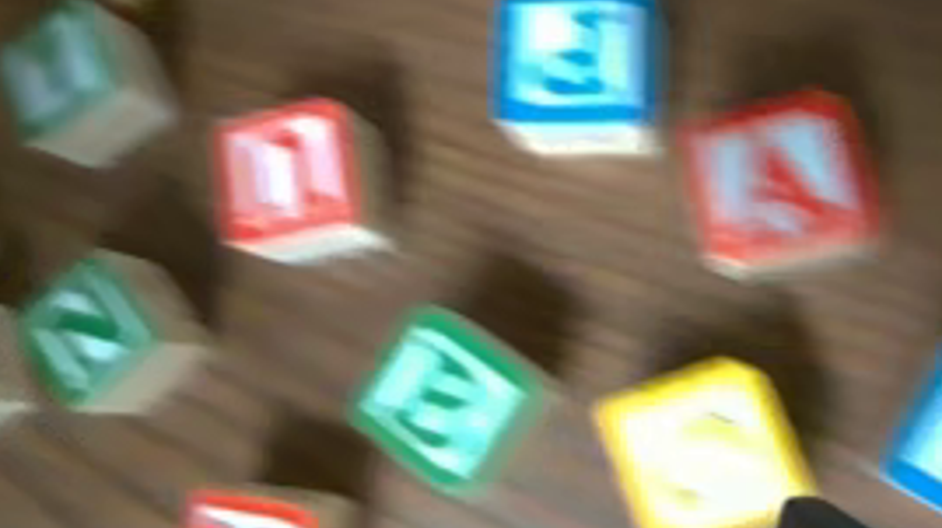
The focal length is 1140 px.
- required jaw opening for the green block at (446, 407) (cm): 3.2
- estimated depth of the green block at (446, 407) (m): 0.238
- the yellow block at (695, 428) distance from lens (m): 0.219
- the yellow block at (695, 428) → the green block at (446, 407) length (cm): 4.9
